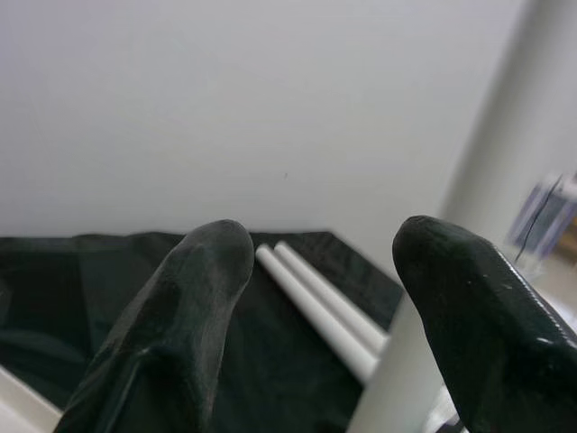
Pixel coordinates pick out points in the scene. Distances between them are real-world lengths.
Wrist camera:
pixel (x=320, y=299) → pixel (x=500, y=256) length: 53.4 centimetres
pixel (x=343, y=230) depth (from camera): 90.0 centimetres
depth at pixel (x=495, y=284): 6.5 centimetres
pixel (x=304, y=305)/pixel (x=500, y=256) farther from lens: pixel (x=304, y=305)
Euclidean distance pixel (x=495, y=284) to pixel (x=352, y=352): 46.0 centimetres
